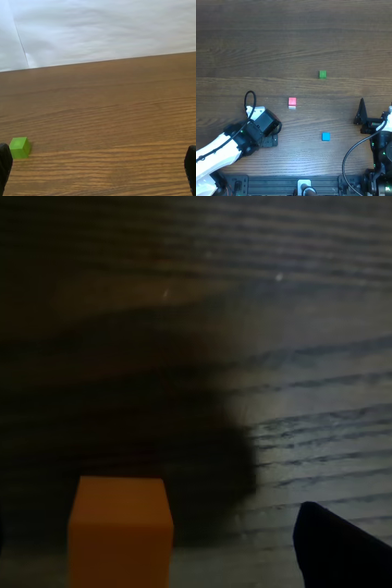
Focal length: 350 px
What depth does the camera see the orange cube @ [120, 529] at?
A: 3.1 inches B: 4.9 inches C: 1.3 inches D: 2.0 inches
A: 3.1 inches
I'm wondering how far pixel [218, 479] is from the orange cube @ [120, 529].
A: 1.6 inches B: 0.7 inches
A: 1.6 inches
What distance separates pixel [39, 240] from the worktop @ [347, 359]?
A: 3.7 inches B: 5.8 inches
A: 3.7 inches
How far back from the lens is pixel [218, 479]?
A: 2.2 inches B: 1.1 inches C: 4.4 inches
C: 4.4 inches
For this image, determine the depth of the worktop @ [347, 359].
A: 4.4 inches B: 2.7 inches
A: 4.4 inches
Pixel [100, 272] is how far from the camera?
A: 7.2 inches B: 3.6 inches
B: 3.6 inches
What's the straight distance from pixel [23, 458] over to pixel [349, 489]?
A: 7.5 inches B: 4.0 inches
B: 4.0 inches
